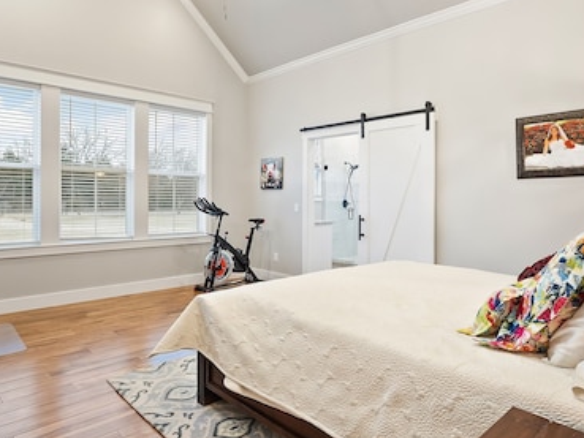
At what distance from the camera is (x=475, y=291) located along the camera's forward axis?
2.44 meters

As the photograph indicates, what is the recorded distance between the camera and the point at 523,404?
1276 mm

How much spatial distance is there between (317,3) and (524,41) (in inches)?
86.1

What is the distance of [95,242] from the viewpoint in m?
4.70

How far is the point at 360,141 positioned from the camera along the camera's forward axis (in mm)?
4912

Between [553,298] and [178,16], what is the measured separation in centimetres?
540

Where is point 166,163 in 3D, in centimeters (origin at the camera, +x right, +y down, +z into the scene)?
(-173, -77, 542)

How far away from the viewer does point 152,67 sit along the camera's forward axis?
5.05 meters

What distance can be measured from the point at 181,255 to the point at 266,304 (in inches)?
145

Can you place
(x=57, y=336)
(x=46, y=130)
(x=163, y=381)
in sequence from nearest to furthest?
(x=163, y=381)
(x=57, y=336)
(x=46, y=130)

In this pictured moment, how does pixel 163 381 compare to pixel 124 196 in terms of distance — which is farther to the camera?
pixel 124 196

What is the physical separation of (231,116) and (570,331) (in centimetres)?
533

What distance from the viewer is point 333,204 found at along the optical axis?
6.91 m

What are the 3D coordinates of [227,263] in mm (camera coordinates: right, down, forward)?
(-856, 556, 5222)

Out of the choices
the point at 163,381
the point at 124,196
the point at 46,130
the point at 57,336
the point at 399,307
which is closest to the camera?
the point at 399,307

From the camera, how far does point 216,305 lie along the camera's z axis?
2245mm

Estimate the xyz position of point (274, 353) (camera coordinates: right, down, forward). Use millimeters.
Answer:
(-93, 643, 1994)

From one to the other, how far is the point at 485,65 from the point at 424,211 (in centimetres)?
149

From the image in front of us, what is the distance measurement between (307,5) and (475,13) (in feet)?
5.94

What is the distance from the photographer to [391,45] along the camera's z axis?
14.8ft

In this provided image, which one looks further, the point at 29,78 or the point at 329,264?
the point at 329,264

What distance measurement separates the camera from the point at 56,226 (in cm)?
439

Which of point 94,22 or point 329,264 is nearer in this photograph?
point 94,22
